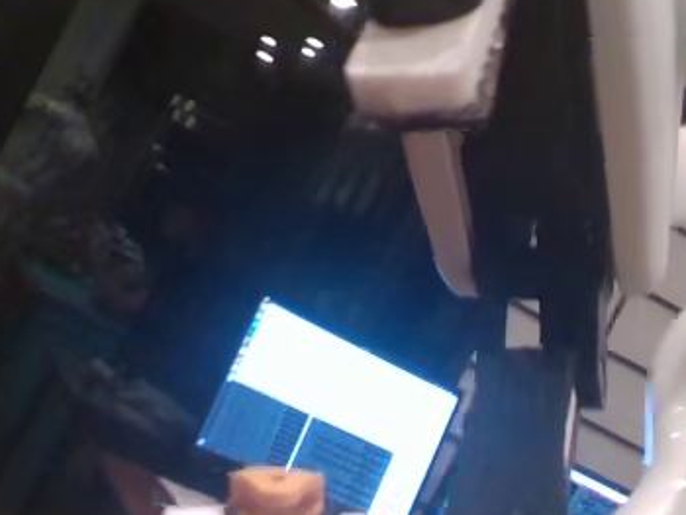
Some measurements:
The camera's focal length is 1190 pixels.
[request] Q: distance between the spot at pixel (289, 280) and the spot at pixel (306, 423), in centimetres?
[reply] The distance of the spot at pixel (289, 280) from the spot at pixel (306, 423) is about 94.8 cm.
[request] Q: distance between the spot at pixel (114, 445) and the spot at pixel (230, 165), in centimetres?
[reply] The distance of the spot at pixel (114, 445) from the spot at pixel (230, 165) is about 79.5 cm.
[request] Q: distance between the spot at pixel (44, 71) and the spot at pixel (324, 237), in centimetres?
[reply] The distance of the spot at pixel (44, 71) from the spot at pixel (324, 237) is about 85.4 cm.
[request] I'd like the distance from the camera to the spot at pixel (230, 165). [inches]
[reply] Along the camera's viewing axis, the spot at pixel (230, 165) is 125.2 in out.
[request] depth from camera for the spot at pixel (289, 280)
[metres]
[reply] In this image, the depth of the spot at pixel (289, 280) is roughly 3.194 m.
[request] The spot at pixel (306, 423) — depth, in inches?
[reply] The distance between the lens and the spot at pixel (306, 423) is 90.0 in.
